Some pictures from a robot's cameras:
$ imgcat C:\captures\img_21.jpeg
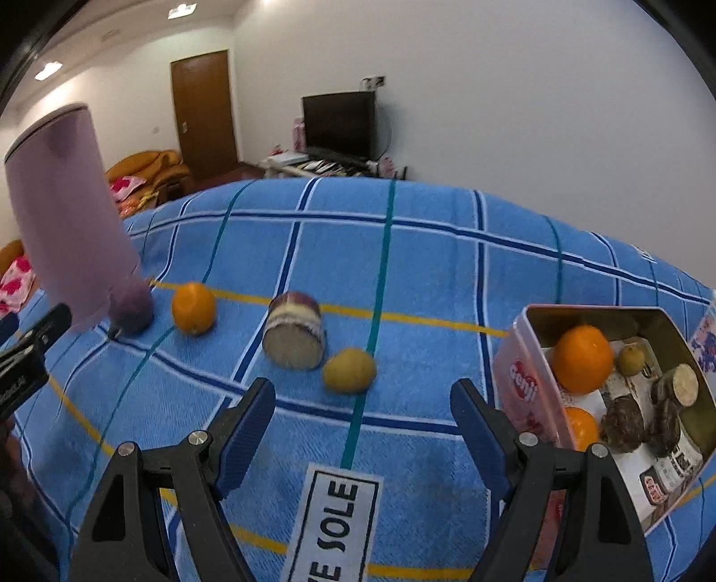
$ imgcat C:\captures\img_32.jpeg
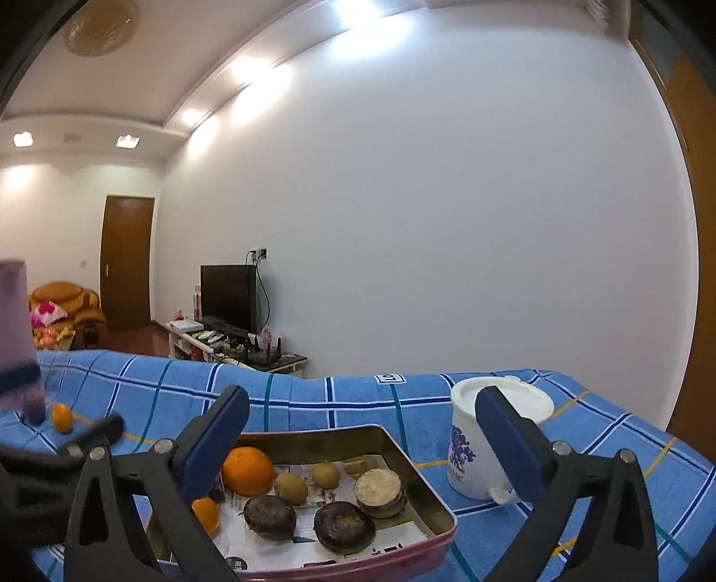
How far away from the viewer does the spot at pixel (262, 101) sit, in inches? around 70.6 inches
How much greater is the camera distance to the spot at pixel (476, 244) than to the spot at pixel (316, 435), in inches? around 32.1 inches
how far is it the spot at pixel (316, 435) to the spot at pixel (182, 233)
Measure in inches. around 130.5 inches
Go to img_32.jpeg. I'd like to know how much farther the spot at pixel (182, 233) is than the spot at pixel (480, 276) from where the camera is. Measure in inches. around 62.4 inches
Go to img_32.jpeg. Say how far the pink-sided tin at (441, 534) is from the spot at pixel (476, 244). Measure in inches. around 43.7 inches
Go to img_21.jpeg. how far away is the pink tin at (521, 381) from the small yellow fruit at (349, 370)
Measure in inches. around 3.7 inches
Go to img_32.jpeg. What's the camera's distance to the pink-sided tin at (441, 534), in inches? around 4.7 inches
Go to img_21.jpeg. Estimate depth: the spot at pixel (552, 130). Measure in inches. around 28.6 inches
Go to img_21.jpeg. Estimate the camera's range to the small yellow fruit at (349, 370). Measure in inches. around 5.6 inches
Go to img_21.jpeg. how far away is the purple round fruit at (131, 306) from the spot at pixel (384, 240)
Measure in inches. around 8.5 inches
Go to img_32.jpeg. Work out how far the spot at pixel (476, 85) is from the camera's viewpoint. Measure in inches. around 36.4 inches
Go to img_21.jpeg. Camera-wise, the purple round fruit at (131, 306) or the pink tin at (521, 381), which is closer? the pink tin
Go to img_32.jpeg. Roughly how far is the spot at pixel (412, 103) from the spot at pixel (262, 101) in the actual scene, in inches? around 59.6 inches
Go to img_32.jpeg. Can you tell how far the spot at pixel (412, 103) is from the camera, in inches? around 44.3 inches
